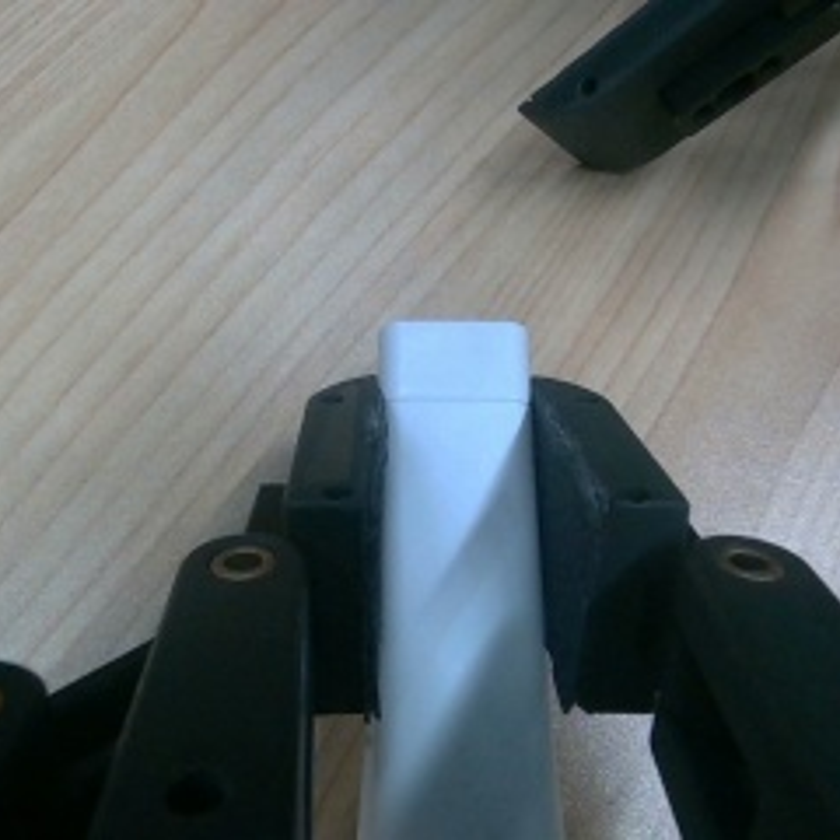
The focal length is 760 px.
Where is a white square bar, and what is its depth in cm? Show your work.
Location: (453, 526)
Endpoints: (383, 581), (540, 581)
Size in pixels = 540 - 383 = 157 px
Real size ~ 1.6 cm
Distance from the camera = focal length * real size / size in pixels = 760 * 1.6 / 157 = 7.7 cm
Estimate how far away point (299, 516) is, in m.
0.069
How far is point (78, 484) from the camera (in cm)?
11.3
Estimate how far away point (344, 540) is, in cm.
6.9
